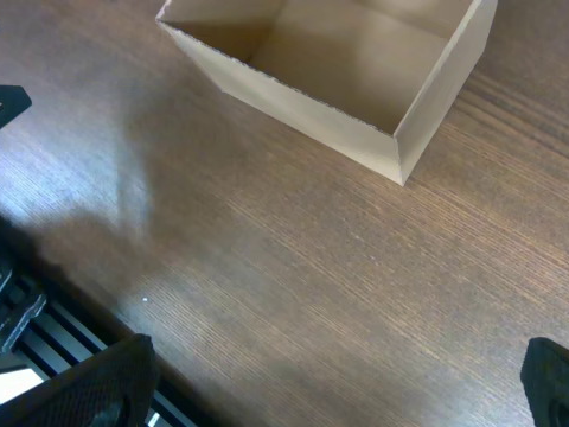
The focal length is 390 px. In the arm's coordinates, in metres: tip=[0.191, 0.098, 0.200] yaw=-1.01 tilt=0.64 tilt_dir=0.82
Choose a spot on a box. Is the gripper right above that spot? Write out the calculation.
Box: at (351, 67)
Spot straight below the gripper: (392, 306)
Error right in the picture: about -0.032 m
Error up in the picture: about 0.204 m
Picture right, in the arm's axes = (cos(yaw), sin(yaw)) = (cos(-1.01), sin(-1.01)) = (0.532, -0.847)
Picture up, in the arm's axes = (-sin(yaw), cos(yaw)) = (0.847, 0.532)
Move = error right * picture right + error up * picture up = -0.032 * (0.532, -0.847) + 0.204 * (0.847, 0.532) = (0.156, 0.136) m
New position = tip + move = (0.191, 0.098) + (0.156, 0.136) = (0.347, 0.234) m
Distance to move = sqrt(0.156^2 + 0.136^2) = 0.207 m
Lined up (within 0.02 m)? 0.207 >= 0.02, so no
